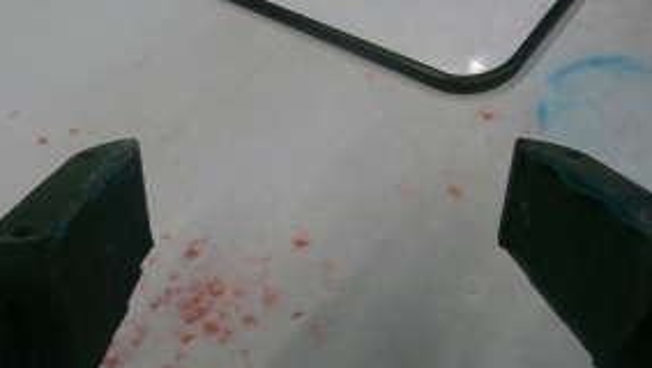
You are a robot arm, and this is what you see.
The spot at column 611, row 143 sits 145 mm from the camera.
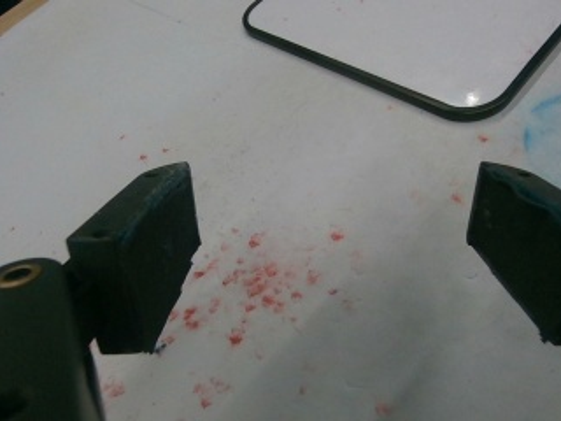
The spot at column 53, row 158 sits 220 mm from the camera.
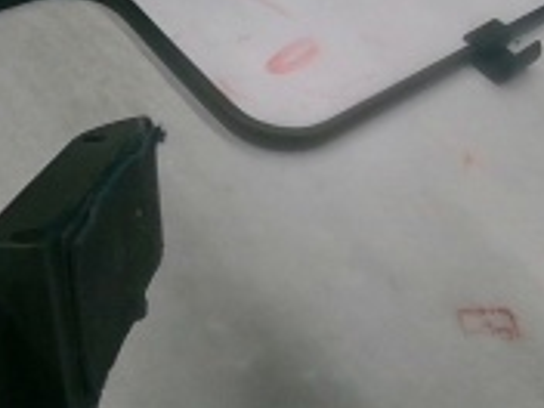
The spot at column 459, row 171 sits 170 mm from the camera.
